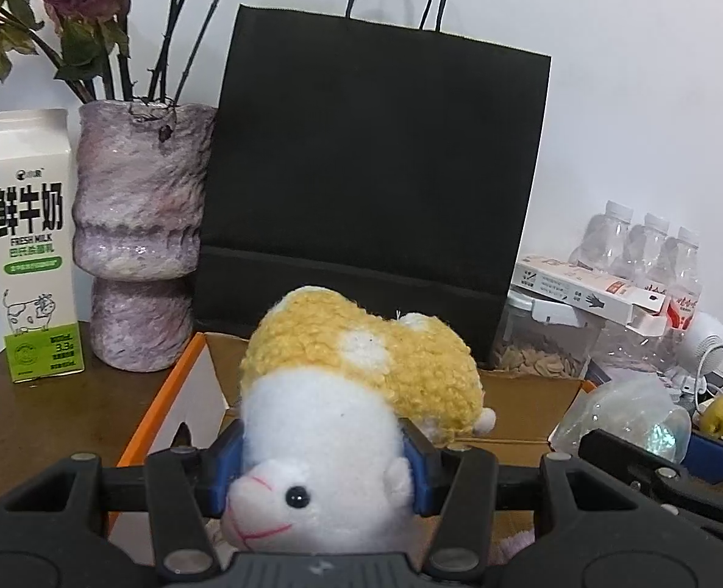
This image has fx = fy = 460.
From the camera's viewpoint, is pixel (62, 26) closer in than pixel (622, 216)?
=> Yes.
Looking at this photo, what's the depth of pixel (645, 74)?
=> 412 millimetres.
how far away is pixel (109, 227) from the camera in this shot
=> 314 millimetres.
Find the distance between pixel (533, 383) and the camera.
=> 356 millimetres.
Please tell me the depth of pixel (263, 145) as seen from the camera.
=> 328 millimetres.
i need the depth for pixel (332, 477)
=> 107 millimetres.
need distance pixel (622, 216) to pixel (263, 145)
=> 374 millimetres.
